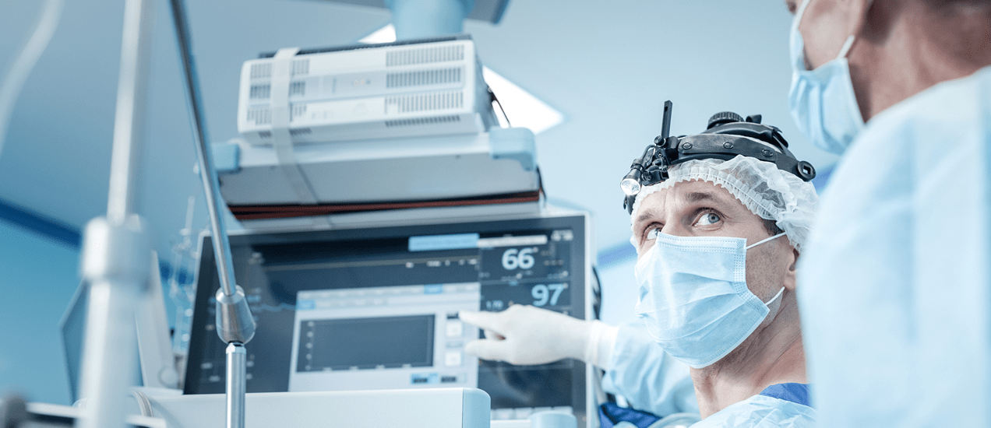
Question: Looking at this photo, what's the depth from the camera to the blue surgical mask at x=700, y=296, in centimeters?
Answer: About 106 cm.

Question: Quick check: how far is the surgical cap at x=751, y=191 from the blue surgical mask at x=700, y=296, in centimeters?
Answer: About 14 cm.

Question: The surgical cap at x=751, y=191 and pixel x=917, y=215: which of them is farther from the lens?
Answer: The surgical cap at x=751, y=191.

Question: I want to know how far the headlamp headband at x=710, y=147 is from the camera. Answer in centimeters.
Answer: About 109 cm.

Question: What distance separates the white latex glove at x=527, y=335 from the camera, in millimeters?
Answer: About 1201 mm.

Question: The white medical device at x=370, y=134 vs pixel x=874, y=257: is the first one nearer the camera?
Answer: Nope.

